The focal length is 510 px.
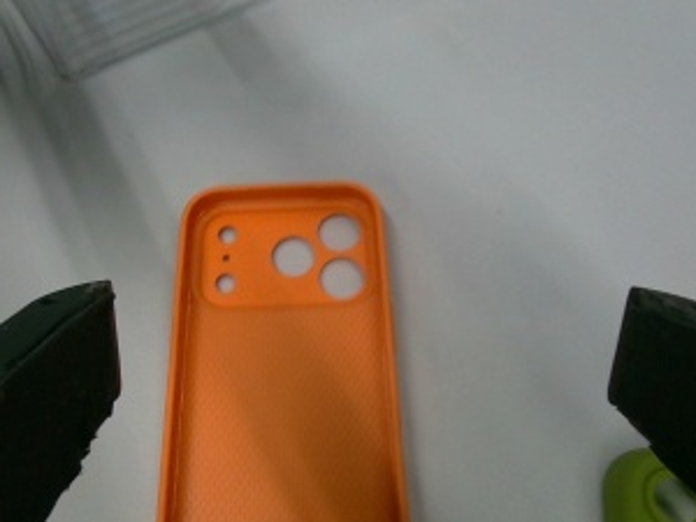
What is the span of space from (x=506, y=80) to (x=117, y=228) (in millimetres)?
184

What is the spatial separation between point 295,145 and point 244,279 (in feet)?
0.22

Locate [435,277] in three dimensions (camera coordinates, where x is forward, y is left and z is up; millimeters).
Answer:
(193, -32, -6)

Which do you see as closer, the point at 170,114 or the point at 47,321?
the point at 47,321

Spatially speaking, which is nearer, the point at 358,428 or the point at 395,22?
the point at 358,428

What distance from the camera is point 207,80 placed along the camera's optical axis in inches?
9.19

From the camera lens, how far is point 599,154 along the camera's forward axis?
0.714ft

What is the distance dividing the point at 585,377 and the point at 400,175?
0.335ft

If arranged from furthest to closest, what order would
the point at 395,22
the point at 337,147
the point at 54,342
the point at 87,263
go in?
the point at 395,22
the point at 337,147
the point at 87,263
the point at 54,342

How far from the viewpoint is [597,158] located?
0.712 ft

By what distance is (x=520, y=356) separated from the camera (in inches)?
7.11

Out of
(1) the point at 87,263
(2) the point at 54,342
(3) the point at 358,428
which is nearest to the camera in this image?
(2) the point at 54,342

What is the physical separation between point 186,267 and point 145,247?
0.080ft

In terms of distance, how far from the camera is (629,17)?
0.829 ft

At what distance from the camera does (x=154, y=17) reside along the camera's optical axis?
250 mm

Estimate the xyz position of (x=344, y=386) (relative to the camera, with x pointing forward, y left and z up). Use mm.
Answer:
(173, 1, -43)

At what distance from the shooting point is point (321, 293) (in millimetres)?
187

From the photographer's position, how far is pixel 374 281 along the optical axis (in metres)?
0.19

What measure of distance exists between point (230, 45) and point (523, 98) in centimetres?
14.0

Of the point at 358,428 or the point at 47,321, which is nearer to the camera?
the point at 47,321

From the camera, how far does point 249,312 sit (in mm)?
184

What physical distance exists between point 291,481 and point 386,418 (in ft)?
0.12

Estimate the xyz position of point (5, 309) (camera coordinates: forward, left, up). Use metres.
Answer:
(0.185, 0.132, -0.019)
